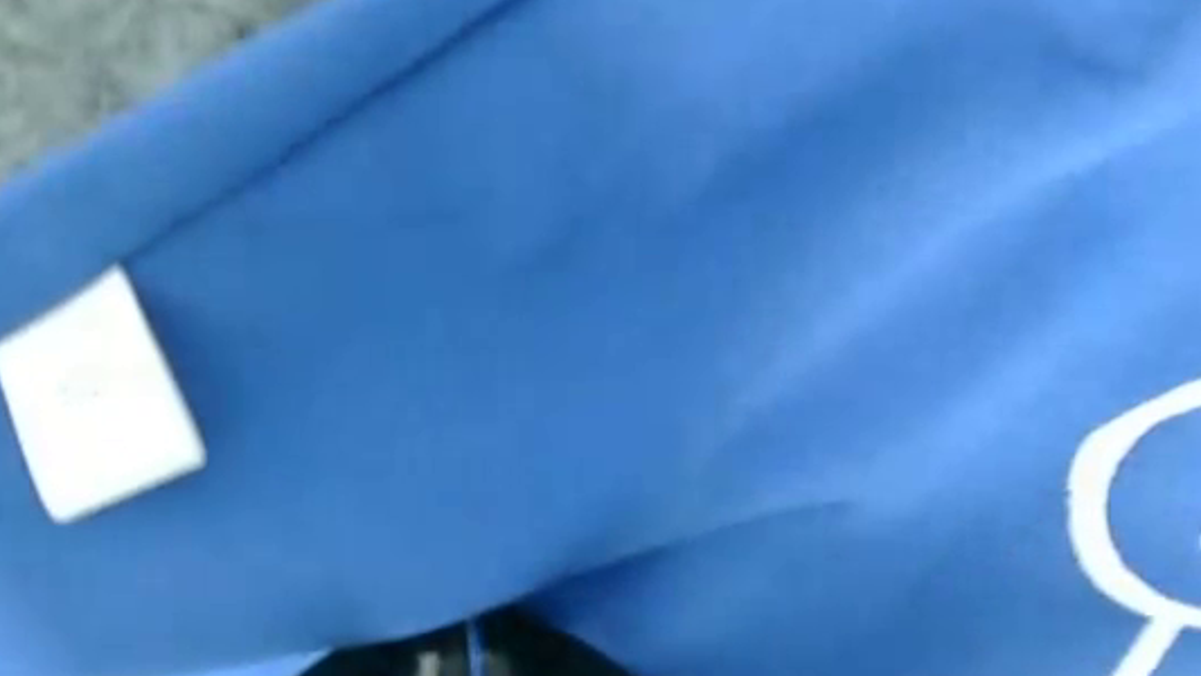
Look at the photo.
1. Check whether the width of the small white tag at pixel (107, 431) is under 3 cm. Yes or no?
yes
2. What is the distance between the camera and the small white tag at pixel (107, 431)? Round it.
10 cm
